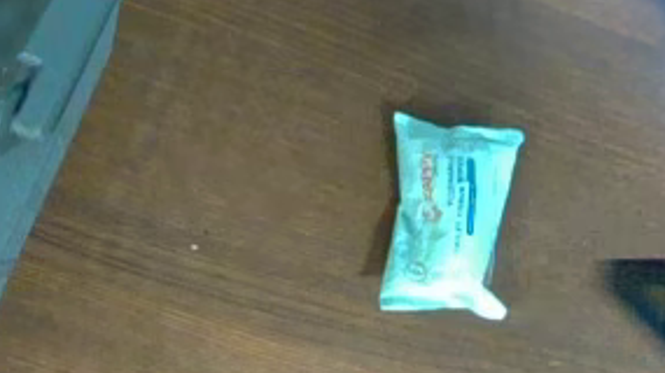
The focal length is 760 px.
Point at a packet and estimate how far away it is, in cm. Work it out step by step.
Position in the image: (458, 159)
Edge pixels: (444, 308), (459, 127)
Apparent size = √((459 - 444)² + (308 - 127)²) = 182 px
Real size ≈ 11.8 cm
Distance from the camera = focal length · real size / apparent size = 760 · 11.8 / 182 = 49.3 cm
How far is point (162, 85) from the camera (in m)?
0.493
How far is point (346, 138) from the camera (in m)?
0.508
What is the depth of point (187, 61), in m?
0.499
